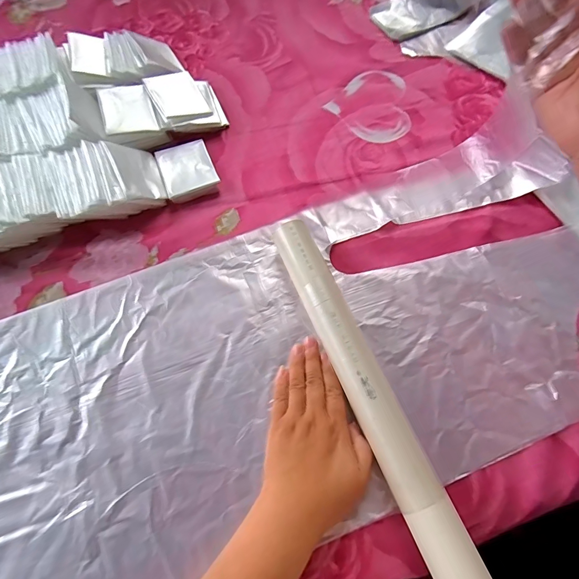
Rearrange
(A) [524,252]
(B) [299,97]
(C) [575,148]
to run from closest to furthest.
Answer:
1. (C) [575,148]
2. (A) [524,252]
3. (B) [299,97]

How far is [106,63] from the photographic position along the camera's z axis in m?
0.477

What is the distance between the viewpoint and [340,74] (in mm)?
513

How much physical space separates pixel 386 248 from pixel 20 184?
0.412 metres

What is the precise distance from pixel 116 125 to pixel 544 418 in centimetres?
55.1

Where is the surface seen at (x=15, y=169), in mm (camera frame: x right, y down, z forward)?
(-306, -134, 408)

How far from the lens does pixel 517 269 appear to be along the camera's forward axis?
1.271ft

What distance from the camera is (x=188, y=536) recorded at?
308 mm

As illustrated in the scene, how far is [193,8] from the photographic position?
57.8cm

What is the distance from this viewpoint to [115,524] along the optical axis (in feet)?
1.026

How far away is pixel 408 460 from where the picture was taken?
0.975 ft

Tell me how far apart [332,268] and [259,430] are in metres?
0.181

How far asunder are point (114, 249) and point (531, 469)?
0.465 metres

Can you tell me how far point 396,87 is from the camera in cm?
49.8

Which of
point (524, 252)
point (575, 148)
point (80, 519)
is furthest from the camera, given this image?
point (524, 252)

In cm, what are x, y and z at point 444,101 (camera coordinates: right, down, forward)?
(20.5, -24.9, 48.4)

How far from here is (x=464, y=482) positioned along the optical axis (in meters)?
0.315

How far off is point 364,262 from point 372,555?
0.883 feet

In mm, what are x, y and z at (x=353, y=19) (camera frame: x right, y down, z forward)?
(98, -411, 556)

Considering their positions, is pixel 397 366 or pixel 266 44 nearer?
pixel 397 366

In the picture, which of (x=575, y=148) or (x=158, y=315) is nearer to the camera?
(x=575, y=148)

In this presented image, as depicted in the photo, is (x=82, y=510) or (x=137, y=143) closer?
(x=82, y=510)

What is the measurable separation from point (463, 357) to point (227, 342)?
0.235 m
